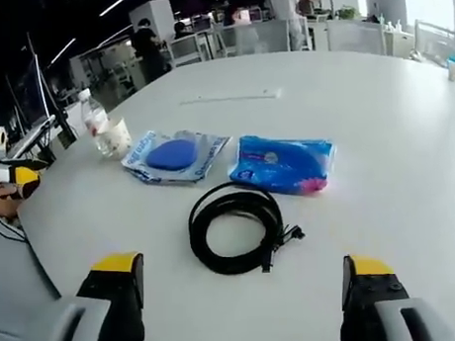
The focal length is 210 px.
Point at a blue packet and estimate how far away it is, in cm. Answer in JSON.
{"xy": [281, 163], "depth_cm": 28.7}
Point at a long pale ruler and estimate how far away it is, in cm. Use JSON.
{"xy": [229, 96], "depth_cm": 55.3}
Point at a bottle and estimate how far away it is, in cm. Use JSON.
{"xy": [94, 118], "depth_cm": 37.9}
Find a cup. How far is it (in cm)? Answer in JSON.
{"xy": [116, 136], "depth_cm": 37.8}
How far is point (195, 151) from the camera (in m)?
0.35
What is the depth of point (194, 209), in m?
0.26
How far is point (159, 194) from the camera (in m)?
0.30
